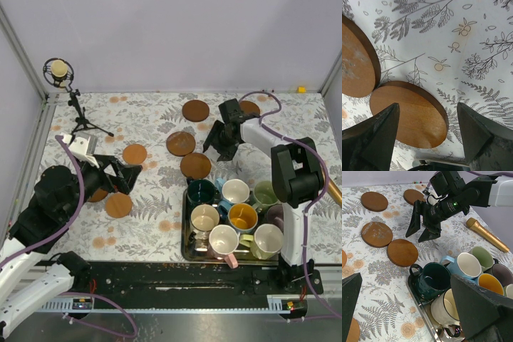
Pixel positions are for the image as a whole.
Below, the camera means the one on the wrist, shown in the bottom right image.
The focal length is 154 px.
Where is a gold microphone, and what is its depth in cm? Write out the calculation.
Location: (487, 235)
Endpoints: (467, 219), (505, 252)
Size in the image = √((505 - 467)² + (252 - 219)²) = 50 px
True size ≈ 23.6 cm
Depth = focal length × true size / size in the image = 154 × 23.6 / 50 = 72.7 cm
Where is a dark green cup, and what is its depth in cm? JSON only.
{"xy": [436, 278], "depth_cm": 48.6}
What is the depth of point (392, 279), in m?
0.47
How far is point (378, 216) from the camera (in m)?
0.59
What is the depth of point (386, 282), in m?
0.46
